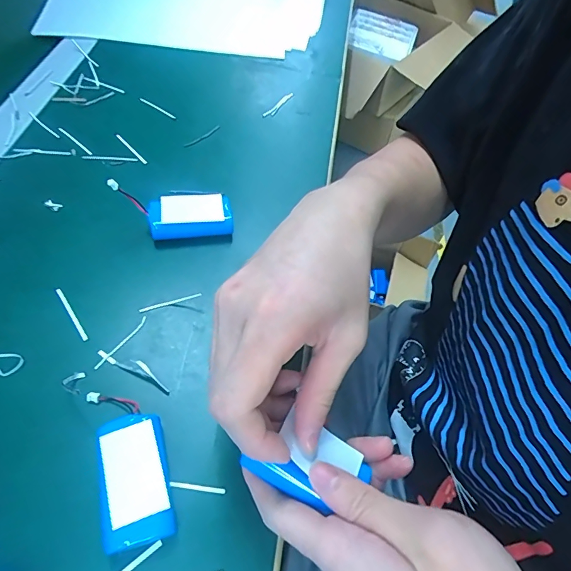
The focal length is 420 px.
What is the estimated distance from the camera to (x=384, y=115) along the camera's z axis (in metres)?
1.373

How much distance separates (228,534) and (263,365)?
0.129m

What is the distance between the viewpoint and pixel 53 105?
1.430 ft

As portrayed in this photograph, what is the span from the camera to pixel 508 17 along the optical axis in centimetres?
30.3

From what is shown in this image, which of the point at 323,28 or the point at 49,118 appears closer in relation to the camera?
the point at 49,118

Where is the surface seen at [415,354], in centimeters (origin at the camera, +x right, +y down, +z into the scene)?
(12.1, 6.4, 38.8)

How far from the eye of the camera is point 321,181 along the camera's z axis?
573 millimetres

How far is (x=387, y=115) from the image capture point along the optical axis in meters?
1.383

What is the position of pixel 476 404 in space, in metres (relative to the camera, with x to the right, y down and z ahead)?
(0.125, 0.078, 0.272)

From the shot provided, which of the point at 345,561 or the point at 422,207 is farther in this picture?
the point at 422,207

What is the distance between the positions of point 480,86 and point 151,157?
29.5 centimetres

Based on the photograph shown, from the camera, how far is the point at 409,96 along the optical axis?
4.632 ft

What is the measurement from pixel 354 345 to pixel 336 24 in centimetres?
53.5

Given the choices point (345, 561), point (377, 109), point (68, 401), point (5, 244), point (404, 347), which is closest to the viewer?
point (345, 561)

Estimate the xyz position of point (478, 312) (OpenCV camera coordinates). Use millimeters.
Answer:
(127, 18, 276)

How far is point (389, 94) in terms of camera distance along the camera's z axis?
1.318m

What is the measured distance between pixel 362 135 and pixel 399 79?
19.6 centimetres

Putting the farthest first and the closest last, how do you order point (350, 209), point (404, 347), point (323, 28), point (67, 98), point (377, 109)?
point (377, 109) → point (323, 28) → point (67, 98) → point (404, 347) → point (350, 209)

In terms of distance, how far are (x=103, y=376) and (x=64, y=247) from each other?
0.125m

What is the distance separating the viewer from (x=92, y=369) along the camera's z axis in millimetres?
286

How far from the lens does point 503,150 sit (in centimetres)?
26.8

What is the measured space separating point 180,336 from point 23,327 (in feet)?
0.370

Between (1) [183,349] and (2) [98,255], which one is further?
(2) [98,255]
